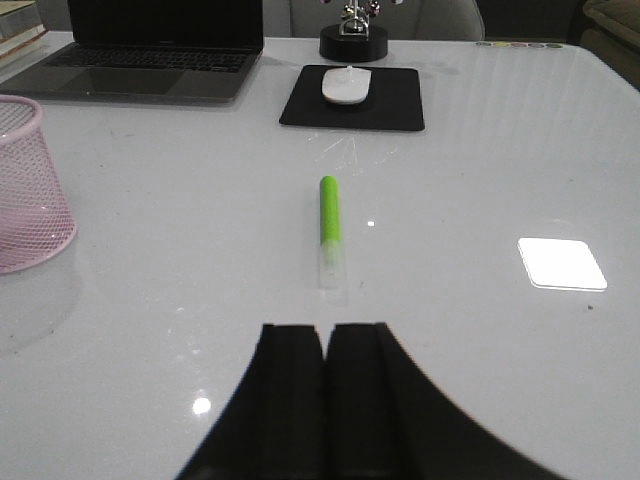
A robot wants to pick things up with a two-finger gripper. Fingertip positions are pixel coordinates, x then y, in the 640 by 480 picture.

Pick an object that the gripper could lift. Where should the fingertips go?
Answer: [[307, 217], [350, 217]]

